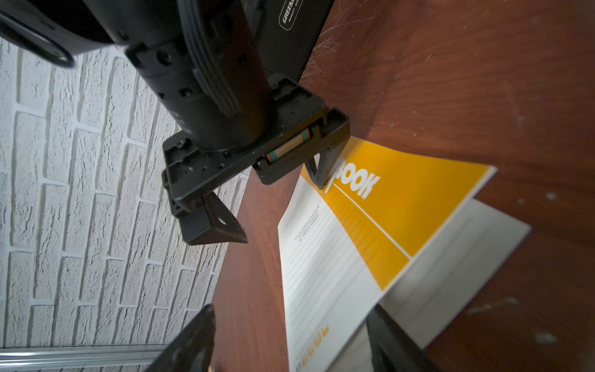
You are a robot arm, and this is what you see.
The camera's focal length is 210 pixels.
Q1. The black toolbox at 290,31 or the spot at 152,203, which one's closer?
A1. The black toolbox at 290,31

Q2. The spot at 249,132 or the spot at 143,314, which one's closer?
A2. The spot at 249,132

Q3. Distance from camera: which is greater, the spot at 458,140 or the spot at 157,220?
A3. The spot at 157,220

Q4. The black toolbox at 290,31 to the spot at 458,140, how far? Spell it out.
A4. Eleven inches

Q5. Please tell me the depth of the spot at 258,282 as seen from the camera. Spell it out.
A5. Thirteen inches

